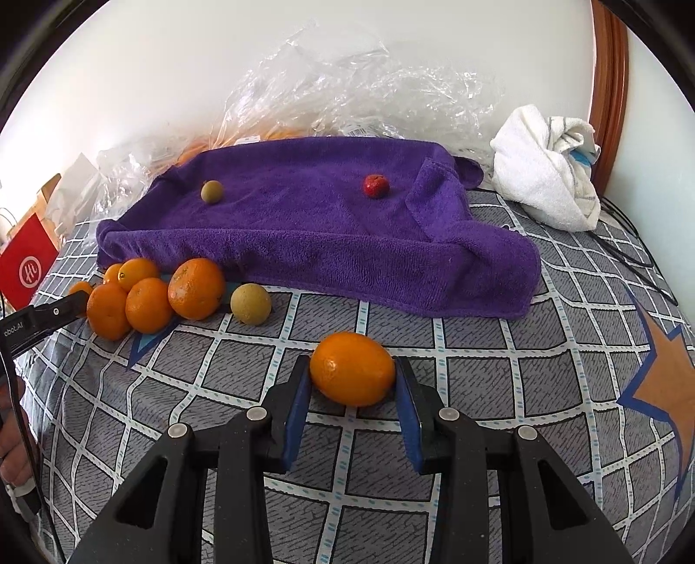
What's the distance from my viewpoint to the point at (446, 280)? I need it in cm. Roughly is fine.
roughly 14 centimeters
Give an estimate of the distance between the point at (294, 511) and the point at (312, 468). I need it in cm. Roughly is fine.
roughly 2 centimeters
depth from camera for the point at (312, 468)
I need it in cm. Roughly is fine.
roughly 10 centimeters
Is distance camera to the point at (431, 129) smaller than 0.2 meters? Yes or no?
no
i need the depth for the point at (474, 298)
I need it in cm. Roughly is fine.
roughly 14 centimeters
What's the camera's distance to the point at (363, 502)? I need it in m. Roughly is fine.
roughly 0.09 meters
